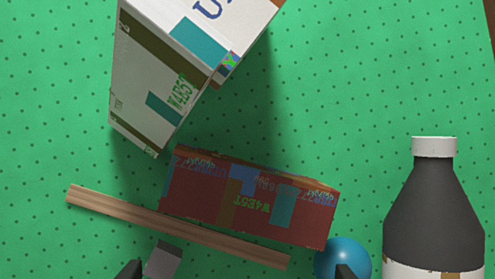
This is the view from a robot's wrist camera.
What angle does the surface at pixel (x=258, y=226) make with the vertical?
approximately 90°
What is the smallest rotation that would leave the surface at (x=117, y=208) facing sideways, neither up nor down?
approximately 90°
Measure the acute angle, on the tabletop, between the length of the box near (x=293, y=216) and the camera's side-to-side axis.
approximately 16°
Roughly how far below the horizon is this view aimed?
approximately 83°
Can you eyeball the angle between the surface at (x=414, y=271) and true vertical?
approximately 42°
